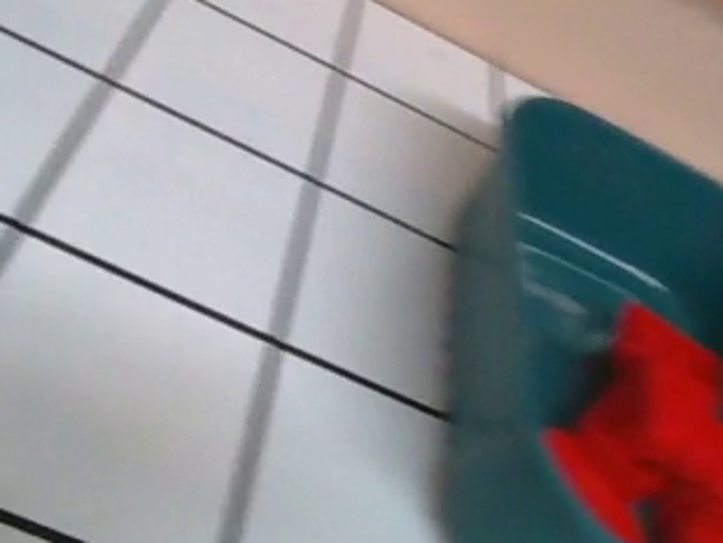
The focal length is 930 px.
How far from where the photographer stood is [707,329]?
45.5 cm

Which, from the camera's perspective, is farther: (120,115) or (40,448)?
(120,115)

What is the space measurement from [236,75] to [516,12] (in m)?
0.208

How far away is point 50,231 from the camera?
1.036ft

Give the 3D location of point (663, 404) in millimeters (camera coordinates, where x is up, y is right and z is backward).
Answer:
(-50, 115, -363)

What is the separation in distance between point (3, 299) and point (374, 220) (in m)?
0.175

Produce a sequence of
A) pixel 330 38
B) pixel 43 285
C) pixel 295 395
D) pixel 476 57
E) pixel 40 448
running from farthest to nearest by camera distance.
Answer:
pixel 476 57, pixel 330 38, pixel 295 395, pixel 43 285, pixel 40 448

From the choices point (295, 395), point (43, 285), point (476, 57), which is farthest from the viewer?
point (476, 57)

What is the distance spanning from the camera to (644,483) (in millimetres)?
349

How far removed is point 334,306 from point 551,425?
0.098m

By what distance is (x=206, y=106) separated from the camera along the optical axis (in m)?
0.407

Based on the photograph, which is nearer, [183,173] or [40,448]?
[40,448]

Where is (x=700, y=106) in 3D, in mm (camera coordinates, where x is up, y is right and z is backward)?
(105, 214, -589)

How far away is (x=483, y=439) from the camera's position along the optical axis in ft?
1.034

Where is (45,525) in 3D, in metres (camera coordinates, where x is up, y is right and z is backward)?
(-0.068, -0.086, -0.249)

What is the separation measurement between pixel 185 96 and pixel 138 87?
22 mm

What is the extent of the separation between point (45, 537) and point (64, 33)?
231 millimetres

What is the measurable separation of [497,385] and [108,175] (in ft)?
0.539

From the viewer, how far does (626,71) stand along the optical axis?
57.8 cm

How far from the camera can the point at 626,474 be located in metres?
0.346

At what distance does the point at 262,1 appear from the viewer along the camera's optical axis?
49.5cm

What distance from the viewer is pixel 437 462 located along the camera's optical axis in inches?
13.25

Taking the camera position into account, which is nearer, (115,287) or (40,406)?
(40,406)
